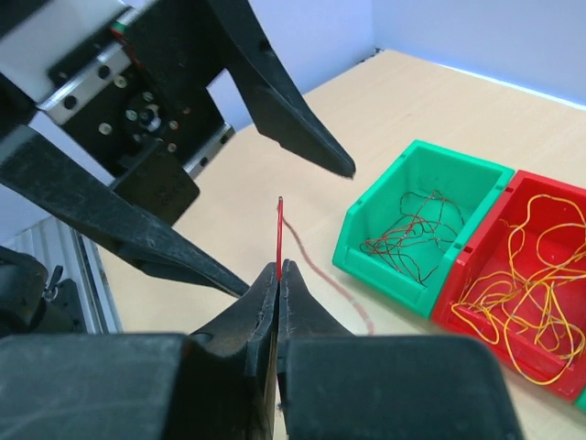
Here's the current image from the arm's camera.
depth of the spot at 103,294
49.8 cm.

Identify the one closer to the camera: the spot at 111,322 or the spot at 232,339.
The spot at 232,339.

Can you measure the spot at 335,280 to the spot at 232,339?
36.7 cm.

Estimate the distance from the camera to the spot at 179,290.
47.4 cm.

